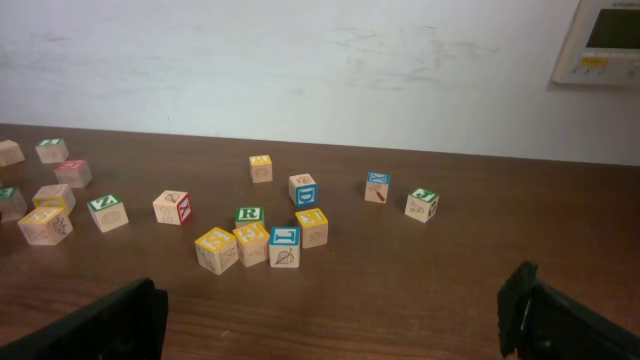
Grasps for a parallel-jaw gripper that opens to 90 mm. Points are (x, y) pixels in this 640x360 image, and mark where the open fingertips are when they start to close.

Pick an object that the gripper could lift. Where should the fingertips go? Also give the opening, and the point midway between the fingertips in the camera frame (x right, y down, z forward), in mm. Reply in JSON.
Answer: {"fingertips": [[149, 209], [199, 216]], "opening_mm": 69, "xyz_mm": [-181, 43, 410]}

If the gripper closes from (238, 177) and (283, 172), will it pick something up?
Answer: Yes

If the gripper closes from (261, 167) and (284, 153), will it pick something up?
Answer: No

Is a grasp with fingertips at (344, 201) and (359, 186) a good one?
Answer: No

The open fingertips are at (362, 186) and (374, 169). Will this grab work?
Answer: No

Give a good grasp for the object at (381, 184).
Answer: [[358, 191], [392, 190]]

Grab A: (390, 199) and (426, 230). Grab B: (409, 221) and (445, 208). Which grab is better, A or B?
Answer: B

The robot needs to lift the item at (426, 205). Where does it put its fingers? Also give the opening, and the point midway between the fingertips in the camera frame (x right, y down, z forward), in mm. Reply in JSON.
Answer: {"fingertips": [[403, 196], [440, 226]], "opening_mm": 75, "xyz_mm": [139, 42, 433]}

